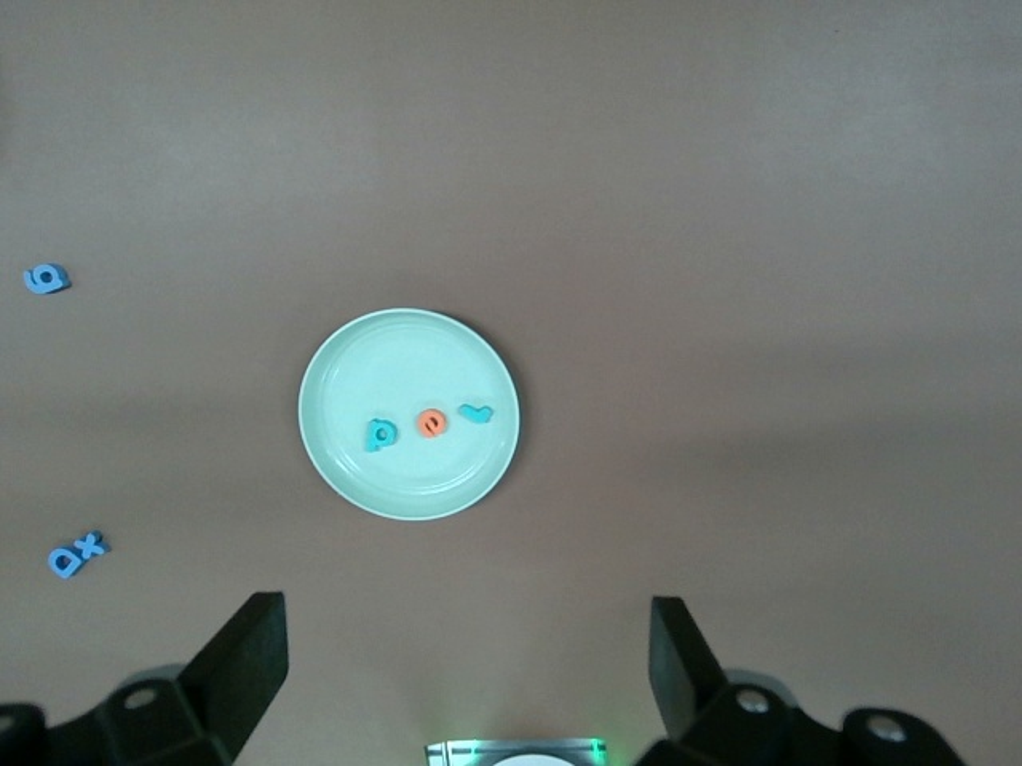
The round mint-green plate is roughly 7.7 inches across.
